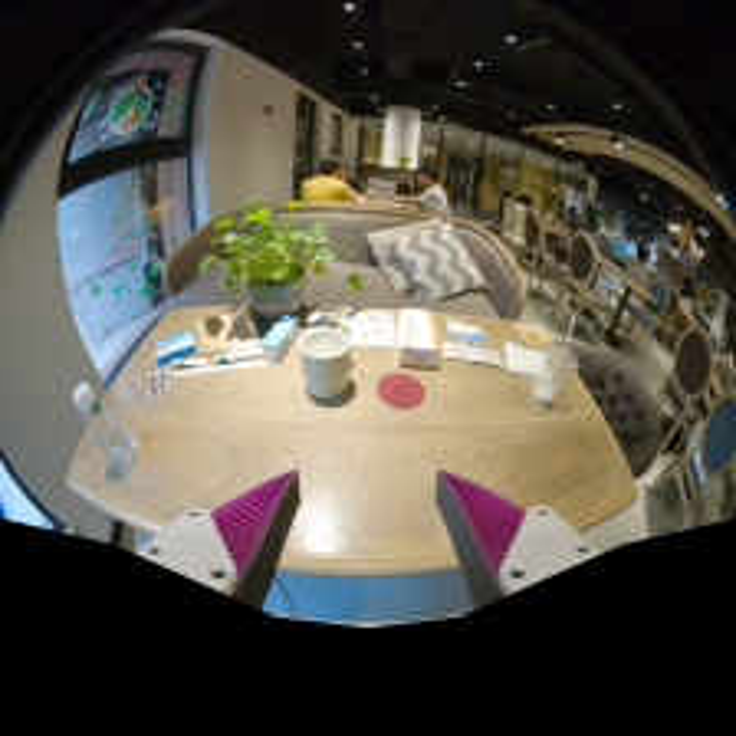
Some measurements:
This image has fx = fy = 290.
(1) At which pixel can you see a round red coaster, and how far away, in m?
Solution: (x=402, y=389), 0.533 meters
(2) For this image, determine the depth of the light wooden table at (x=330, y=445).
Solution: around 0.429 meters
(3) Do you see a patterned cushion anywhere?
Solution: yes
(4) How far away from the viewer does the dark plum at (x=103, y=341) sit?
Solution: no dark plum visible
